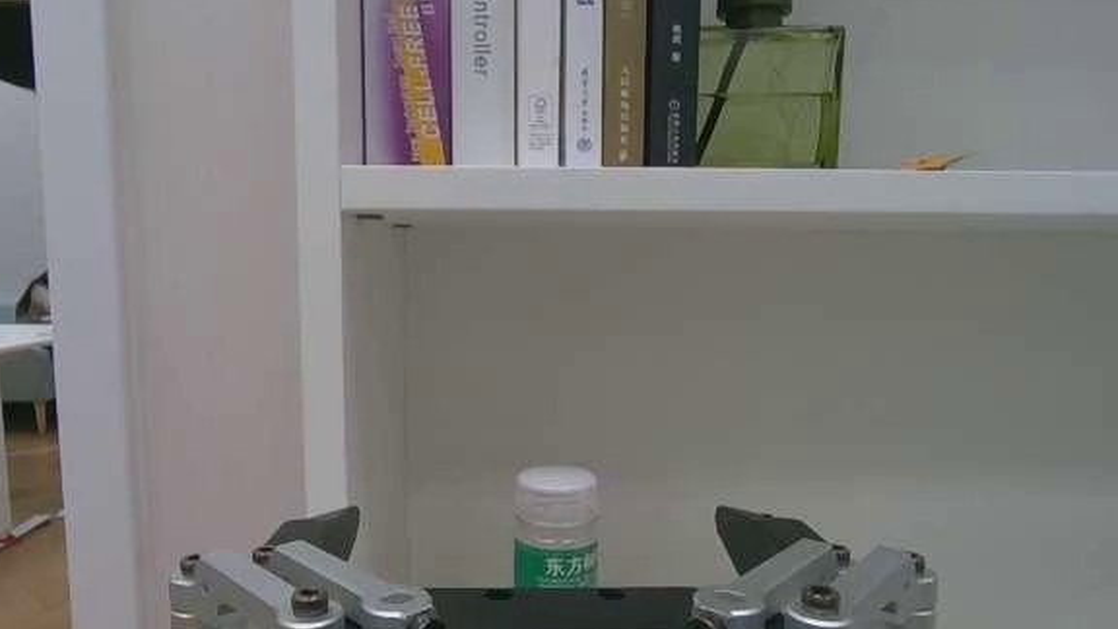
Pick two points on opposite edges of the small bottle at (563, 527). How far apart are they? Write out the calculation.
Real span ≈ 3.8 cm
Edges: (515, 527), (596, 527)
Span in pixels = 596 - 515 = 81 px
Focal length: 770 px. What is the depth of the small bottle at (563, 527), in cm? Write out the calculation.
Depth = focal length * real span / span in pixels = 770 * 3.8 / 81 = 36.1 cm
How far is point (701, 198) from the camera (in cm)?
31.8
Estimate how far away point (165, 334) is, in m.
0.576
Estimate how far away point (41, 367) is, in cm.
418.1
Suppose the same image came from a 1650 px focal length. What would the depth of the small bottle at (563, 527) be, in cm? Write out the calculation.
Depth = focal length * real span / span in pixels = 1650 * 3.8 / 81 = 77.4 cm
